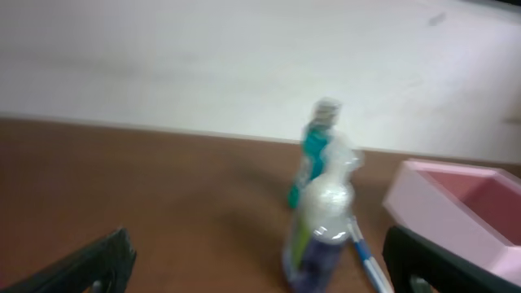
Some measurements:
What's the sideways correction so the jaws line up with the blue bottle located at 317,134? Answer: right by 3.1 in
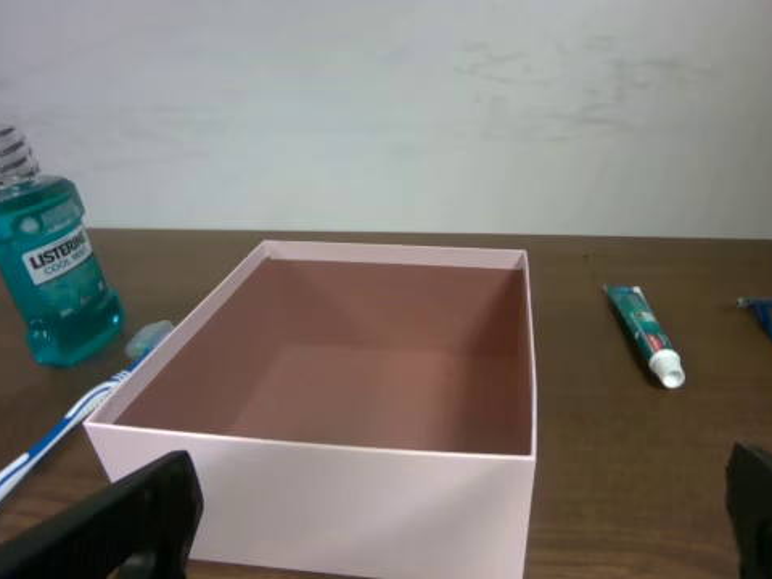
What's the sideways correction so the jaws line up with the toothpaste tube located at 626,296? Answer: right by 6.2 in
